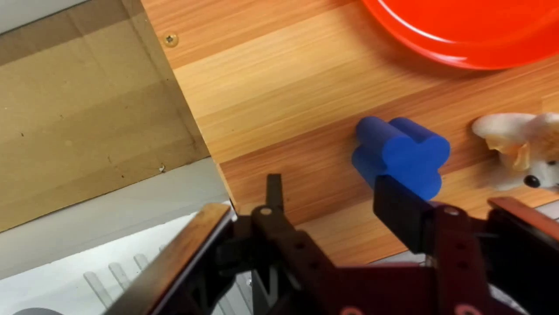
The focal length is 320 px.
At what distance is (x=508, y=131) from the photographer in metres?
0.177

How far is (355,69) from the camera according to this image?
0.180 m

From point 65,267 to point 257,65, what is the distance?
19.0cm

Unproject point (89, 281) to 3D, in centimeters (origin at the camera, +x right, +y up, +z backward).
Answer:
(-13.4, -8.6, -22.5)

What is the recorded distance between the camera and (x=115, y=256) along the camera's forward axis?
0.220m

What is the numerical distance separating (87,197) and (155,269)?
0.882 feet

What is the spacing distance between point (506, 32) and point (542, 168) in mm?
76

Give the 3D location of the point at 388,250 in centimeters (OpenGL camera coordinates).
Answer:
(7.7, -6.4, -22.6)

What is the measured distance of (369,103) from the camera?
18.8cm

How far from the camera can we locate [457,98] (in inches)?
7.50

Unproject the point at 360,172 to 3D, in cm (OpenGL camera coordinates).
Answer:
(4.7, -0.8, -18.7)

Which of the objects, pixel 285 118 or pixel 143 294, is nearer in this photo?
pixel 143 294

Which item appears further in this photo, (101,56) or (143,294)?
(101,56)

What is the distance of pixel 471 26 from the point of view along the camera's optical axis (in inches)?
6.85

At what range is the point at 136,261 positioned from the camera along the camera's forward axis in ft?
0.726

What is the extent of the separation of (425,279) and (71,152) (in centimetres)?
31.2

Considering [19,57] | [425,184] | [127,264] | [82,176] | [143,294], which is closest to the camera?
[143,294]

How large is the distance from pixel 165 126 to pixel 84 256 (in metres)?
0.123

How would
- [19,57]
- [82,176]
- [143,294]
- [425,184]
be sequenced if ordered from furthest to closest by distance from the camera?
[82,176], [19,57], [425,184], [143,294]

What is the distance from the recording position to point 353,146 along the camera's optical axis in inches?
7.75

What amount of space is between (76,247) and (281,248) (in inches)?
7.89

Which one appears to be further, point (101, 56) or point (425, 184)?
point (101, 56)

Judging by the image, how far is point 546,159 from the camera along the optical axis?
16.0 centimetres
